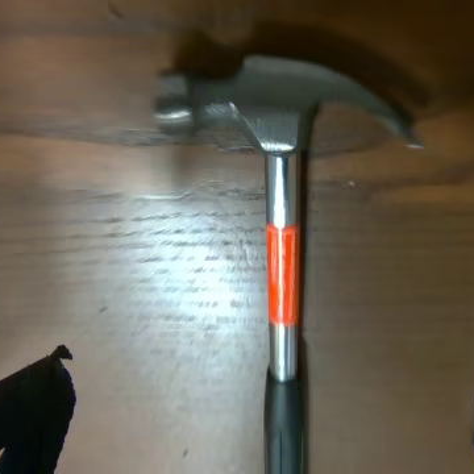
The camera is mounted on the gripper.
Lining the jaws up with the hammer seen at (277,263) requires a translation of 0 cm right and 1 cm up.
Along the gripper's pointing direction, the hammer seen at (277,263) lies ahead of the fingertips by 4 cm.
